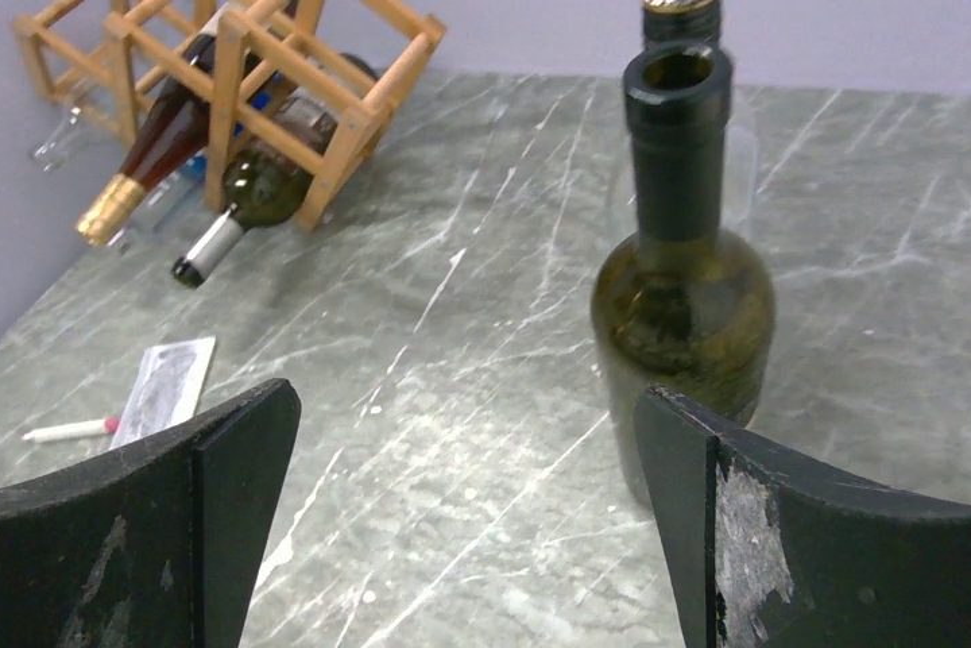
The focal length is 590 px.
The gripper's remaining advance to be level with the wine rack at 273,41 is 34 centimetres.
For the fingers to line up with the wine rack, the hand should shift 15 centimetres to the left.
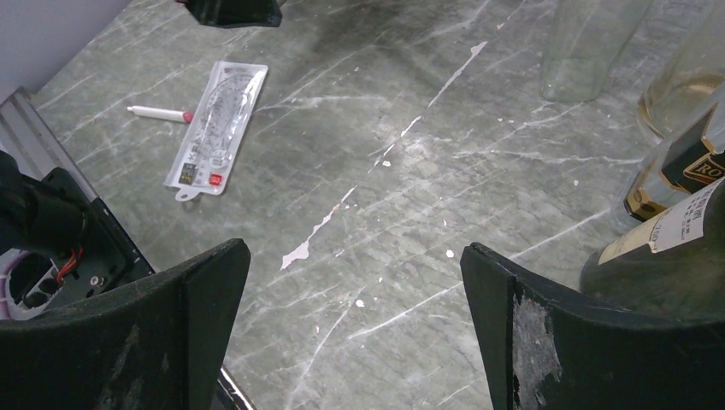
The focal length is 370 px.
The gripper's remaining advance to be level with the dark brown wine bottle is 1 centimetre.
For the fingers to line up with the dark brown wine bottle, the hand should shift 15 centimetres to the right.
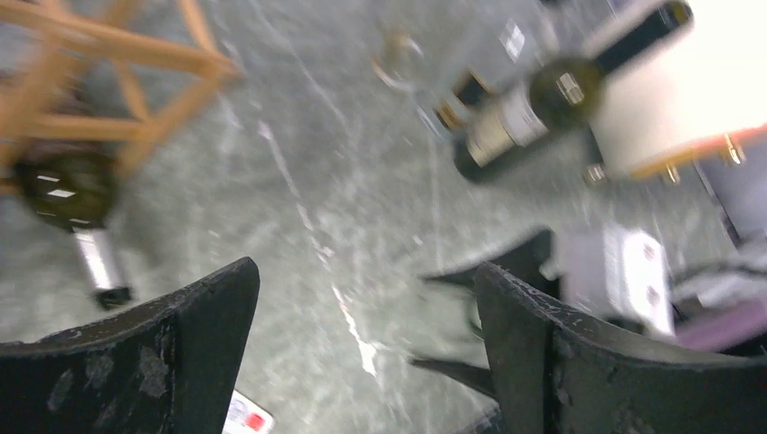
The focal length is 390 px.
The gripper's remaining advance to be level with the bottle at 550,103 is 22 centimetres.
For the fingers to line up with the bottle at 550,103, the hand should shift 15 centimetres to the right.
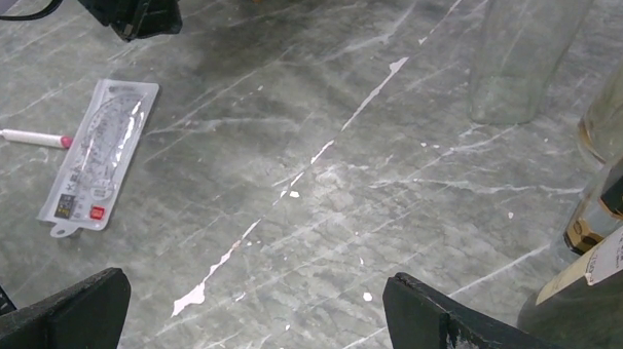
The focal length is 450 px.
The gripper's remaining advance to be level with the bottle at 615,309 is 1 centimetre.
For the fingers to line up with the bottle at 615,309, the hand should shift 15 centimetres to the right.
